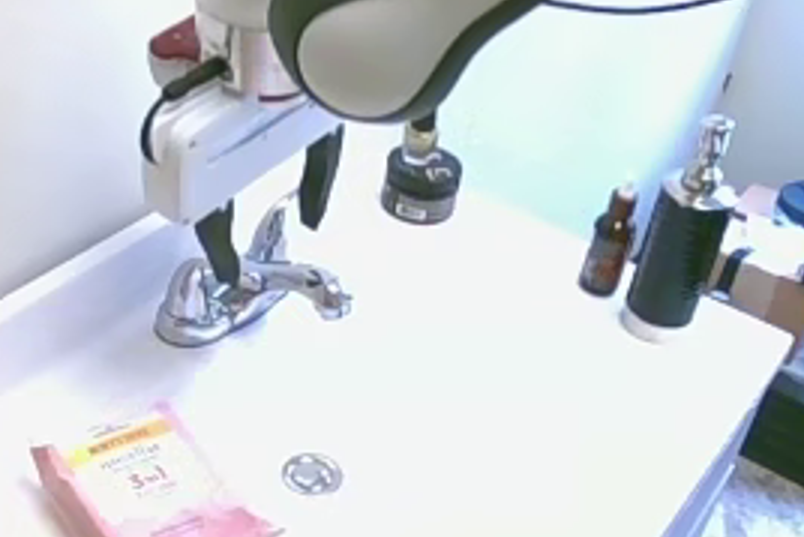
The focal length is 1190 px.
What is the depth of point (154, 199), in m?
0.756
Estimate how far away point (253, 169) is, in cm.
78.5
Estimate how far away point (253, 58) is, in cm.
70.6
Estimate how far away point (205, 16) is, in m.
0.703
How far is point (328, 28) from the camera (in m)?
0.580
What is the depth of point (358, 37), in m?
0.578
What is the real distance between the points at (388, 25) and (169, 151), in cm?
20.0
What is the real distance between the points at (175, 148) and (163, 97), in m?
0.031
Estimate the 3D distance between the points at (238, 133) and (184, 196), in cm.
5.4
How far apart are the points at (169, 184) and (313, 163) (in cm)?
15.5
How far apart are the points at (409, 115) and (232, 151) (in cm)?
17.8
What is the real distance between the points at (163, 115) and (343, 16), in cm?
17.5
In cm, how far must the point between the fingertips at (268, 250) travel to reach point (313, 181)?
6.3
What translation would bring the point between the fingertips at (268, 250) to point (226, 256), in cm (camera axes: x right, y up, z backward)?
-2.4, -1.4, 5.9
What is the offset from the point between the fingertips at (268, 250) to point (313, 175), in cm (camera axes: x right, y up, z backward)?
3.5, 5.1, 2.5
